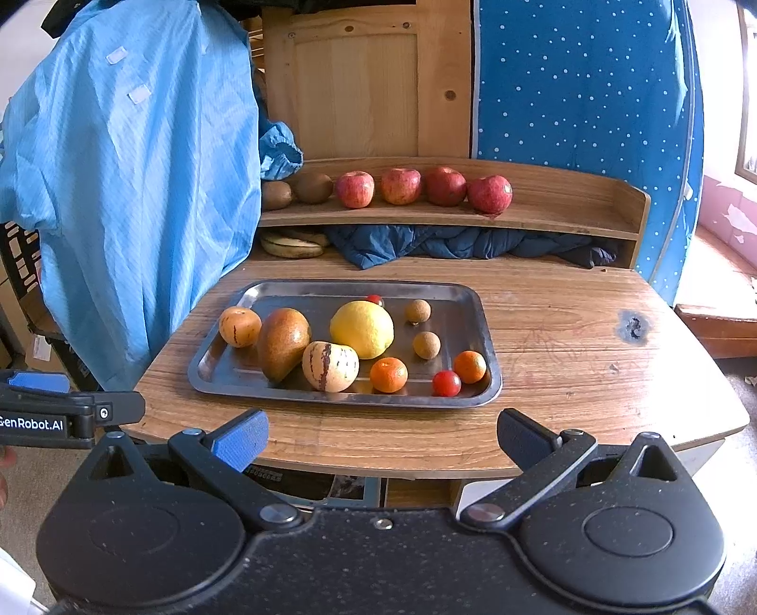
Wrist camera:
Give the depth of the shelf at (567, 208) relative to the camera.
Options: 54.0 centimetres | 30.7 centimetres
54.0 centimetres
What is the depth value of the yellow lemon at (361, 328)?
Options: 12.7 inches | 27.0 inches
12.7 inches
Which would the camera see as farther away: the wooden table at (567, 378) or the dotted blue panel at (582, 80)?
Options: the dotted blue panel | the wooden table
the dotted blue panel
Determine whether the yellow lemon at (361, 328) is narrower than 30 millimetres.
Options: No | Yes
No
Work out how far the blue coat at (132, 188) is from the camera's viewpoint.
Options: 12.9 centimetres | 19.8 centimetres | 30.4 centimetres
30.4 centimetres
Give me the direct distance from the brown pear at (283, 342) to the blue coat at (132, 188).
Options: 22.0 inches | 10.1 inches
10.1 inches
